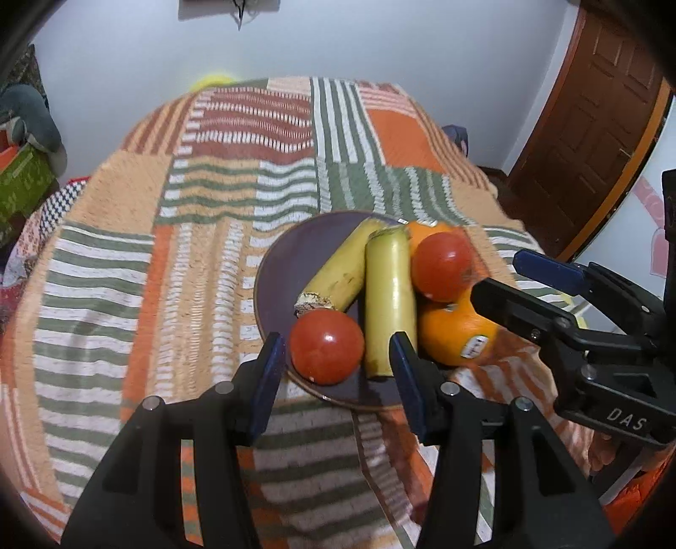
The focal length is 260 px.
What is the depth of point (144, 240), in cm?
21.7
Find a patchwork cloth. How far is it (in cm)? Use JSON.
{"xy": [137, 302], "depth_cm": 18.8}
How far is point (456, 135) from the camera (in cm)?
114.0
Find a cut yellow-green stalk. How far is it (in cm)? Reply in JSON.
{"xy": [391, 298], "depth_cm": 17.3}
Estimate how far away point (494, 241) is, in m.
0.297
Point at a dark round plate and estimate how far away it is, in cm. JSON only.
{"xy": [303, 248], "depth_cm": 23.1}
